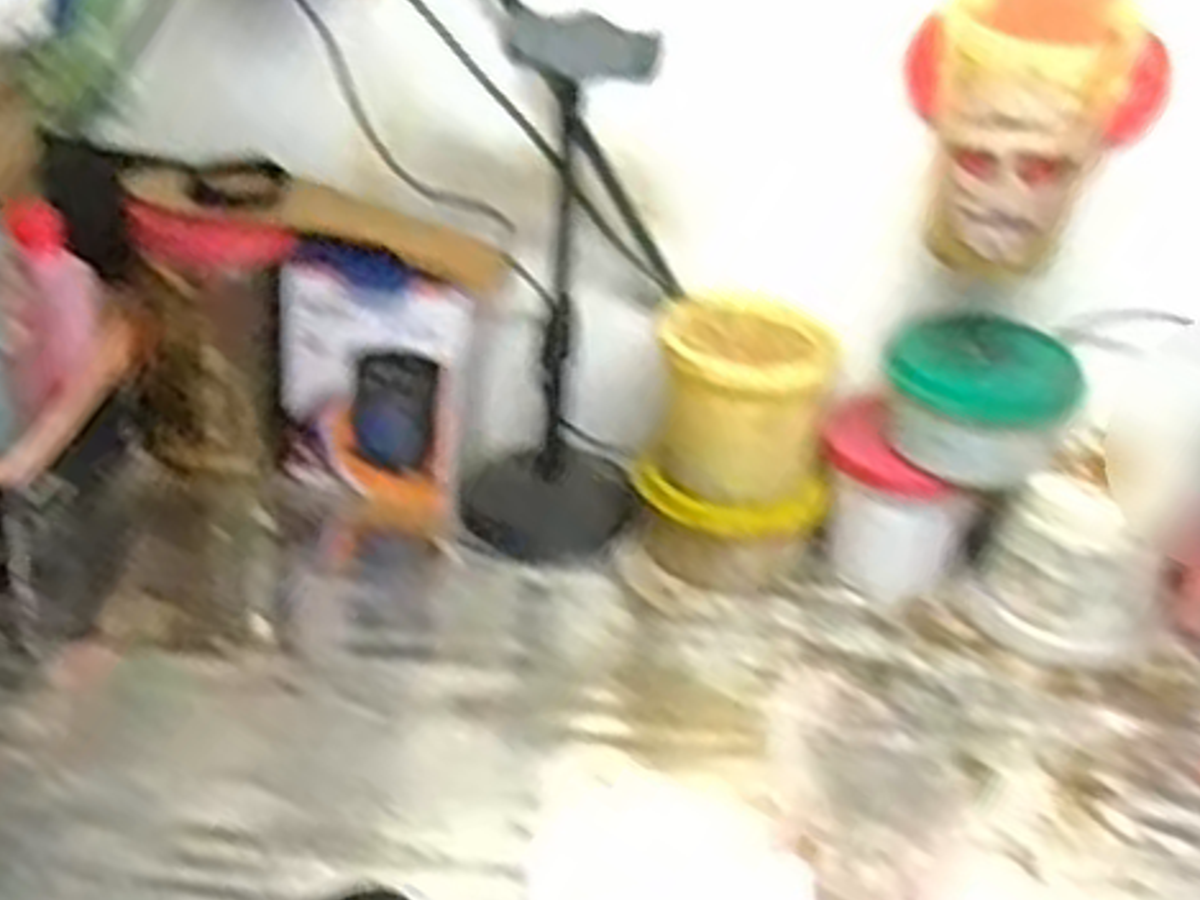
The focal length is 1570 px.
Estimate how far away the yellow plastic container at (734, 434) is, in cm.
92.6
